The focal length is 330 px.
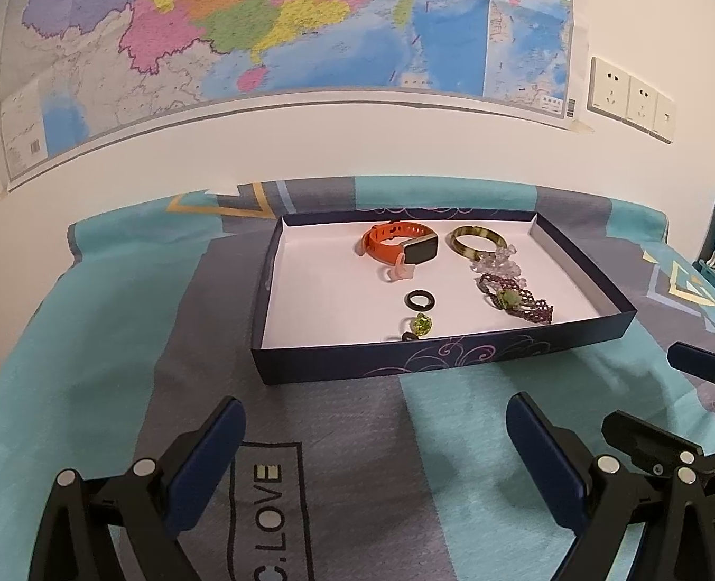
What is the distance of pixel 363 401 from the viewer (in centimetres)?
18.5

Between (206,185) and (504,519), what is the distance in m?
0.44

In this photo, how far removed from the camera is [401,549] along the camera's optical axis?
114 millimetres

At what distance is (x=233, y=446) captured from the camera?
92mm

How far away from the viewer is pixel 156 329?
0.753 feet

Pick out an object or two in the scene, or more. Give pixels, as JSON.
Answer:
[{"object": "map", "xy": [267, 33]}]

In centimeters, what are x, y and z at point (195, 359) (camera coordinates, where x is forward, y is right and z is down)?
(20.7, -11.6, 4.8)

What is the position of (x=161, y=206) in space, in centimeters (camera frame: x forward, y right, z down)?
(35.7, -25.4, -11.1)

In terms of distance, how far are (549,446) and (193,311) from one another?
26.2 centimetres

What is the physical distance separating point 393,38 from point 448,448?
0.40 metres

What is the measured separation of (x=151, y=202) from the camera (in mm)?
360

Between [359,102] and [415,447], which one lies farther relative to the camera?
[359,102]

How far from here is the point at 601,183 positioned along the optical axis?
40.2cm

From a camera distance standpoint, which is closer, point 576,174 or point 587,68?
point 587,68

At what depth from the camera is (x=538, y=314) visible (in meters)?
0.23

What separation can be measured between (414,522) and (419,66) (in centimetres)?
42.1

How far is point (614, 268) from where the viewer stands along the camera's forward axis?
30.4cm

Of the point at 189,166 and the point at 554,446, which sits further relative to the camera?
the point at 189,166
